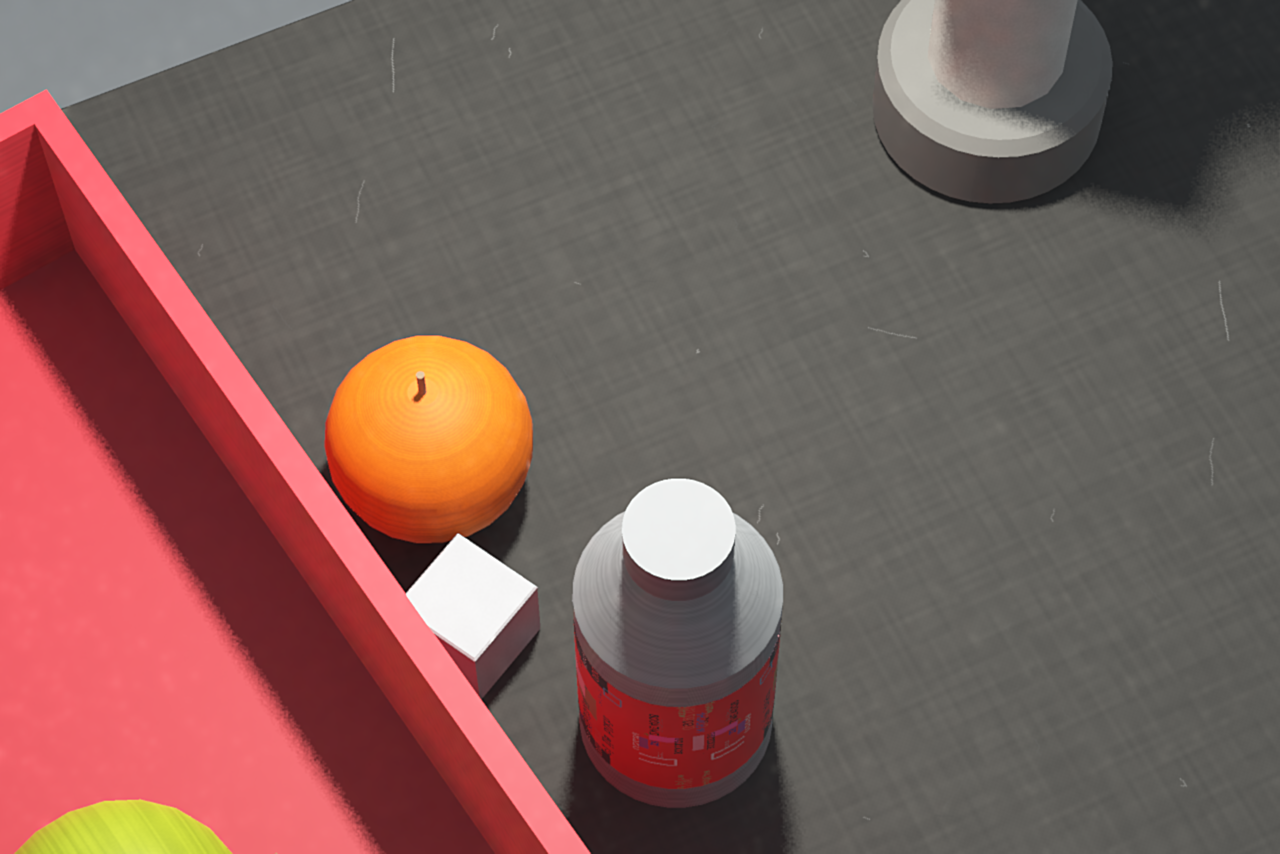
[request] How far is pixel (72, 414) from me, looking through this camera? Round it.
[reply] 0.93 m
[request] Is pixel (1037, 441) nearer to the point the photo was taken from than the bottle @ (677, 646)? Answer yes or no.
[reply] No
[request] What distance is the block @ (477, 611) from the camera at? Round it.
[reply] 0.87 m
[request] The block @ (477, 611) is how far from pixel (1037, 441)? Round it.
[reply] 0.19 m
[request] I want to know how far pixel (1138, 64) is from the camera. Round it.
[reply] 1.00 m
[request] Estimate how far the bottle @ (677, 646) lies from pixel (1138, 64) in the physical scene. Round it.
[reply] 0.32 m
